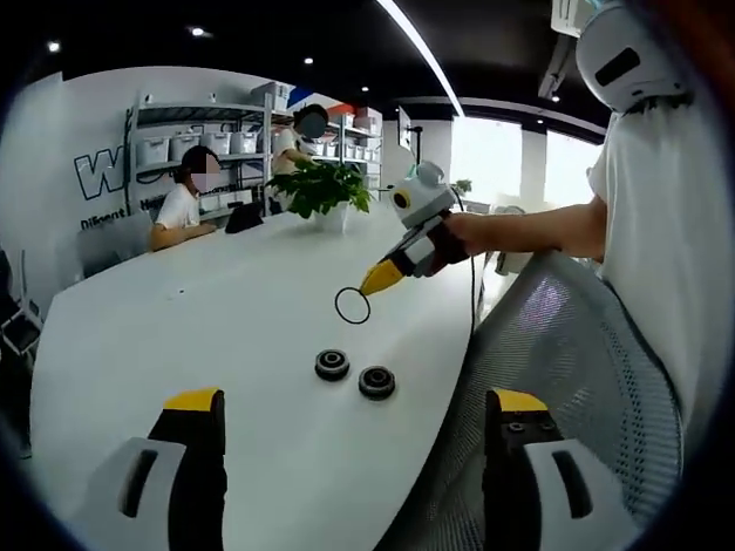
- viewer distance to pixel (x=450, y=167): 515 cm
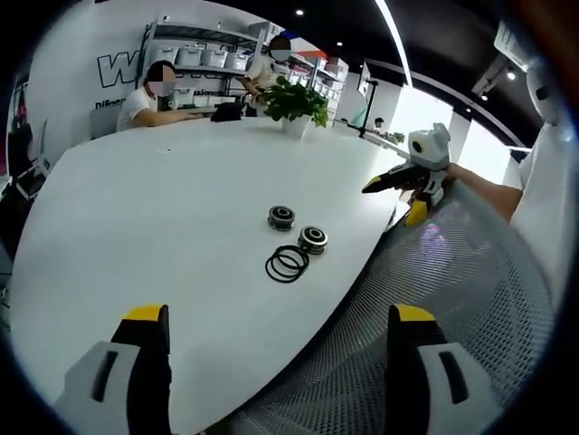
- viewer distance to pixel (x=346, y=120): 203 cm
